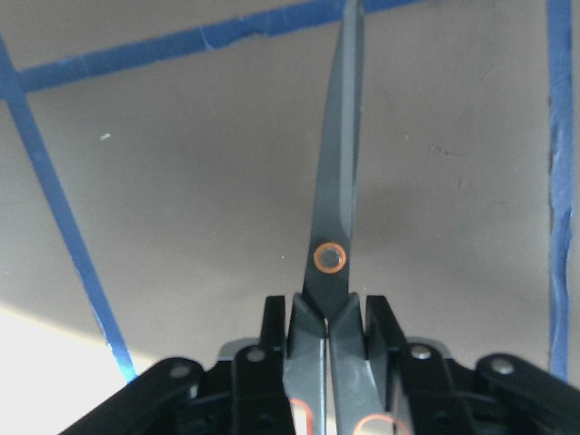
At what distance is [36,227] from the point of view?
0.21 m

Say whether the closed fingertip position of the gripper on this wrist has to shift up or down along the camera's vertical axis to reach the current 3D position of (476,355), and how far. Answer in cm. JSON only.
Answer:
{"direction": "down", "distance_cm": 3.7}

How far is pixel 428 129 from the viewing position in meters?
0.19

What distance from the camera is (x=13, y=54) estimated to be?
0.18 m

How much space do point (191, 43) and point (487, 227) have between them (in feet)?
0.53

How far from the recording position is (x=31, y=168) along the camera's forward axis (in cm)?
20.1

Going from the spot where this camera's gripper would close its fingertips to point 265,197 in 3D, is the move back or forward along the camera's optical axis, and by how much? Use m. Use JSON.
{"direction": "forward", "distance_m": 0.044}

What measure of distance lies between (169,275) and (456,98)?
16.2cm

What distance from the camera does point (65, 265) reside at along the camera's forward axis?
21.7 centimetres

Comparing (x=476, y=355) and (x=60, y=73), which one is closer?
(x=60, y=73)

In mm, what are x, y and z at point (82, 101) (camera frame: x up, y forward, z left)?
(52, 191, 97)

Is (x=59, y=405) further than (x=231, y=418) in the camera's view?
Yes

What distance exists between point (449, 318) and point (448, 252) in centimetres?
3.8

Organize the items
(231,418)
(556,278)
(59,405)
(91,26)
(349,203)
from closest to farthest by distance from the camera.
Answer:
(231,418) < (349,203) < (91,26) < (556,278) < (59,405)

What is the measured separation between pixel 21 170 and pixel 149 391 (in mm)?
158

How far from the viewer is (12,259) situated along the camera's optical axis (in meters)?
0.22

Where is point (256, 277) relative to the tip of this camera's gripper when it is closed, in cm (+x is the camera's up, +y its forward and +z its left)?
(0.7, 5.7, 3.3)

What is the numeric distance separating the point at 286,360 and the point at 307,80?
0.12 meters

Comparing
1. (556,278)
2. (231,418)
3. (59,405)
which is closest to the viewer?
(231,418)

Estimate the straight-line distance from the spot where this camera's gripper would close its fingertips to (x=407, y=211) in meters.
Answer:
0.07

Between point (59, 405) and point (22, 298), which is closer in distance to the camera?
point (22, 298)

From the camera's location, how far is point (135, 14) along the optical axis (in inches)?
7.05

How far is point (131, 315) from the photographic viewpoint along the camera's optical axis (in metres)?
0.23

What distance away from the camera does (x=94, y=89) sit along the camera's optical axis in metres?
0.19

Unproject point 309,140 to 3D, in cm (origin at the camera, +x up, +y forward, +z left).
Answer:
(3.5, 19.4, -0.6)

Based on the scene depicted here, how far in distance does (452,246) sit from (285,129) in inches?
3.93

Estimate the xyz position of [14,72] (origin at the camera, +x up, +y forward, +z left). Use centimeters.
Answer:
(6.4, 18.8, 12.6)
